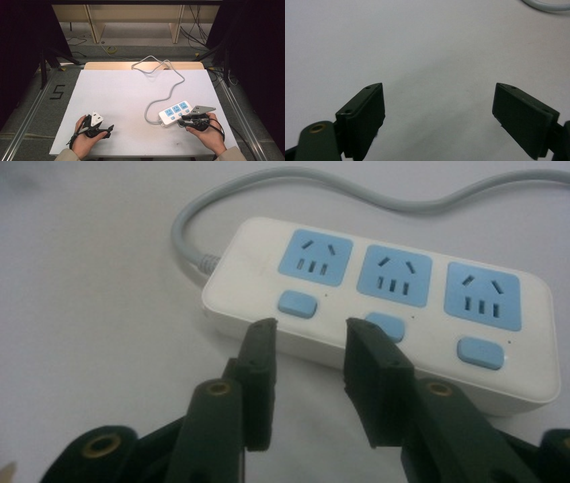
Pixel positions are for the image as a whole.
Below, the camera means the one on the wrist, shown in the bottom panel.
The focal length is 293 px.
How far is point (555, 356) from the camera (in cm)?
12.7
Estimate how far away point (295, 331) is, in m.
0.137
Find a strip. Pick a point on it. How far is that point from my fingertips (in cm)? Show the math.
Where the fingertips would meet: at (307, 339), depth ≈ 11.2 cm
Strip: at (383, 305), depth ≈ 14.2 cm
Ahead = object depth - fingertip depth = 14.2 - 11.2 = 3.0 cm
Right of the fingertips ≈ 3.9 cm
Down from the fingertips ≈ -1.5 cm
Straight-line distance = sqrt(ahead^2 + right^2 + down^2) = sqrt(3.0^2 + 3.9^2 + (-1.5)^2) = 5.1 cm
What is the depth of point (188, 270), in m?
0.195
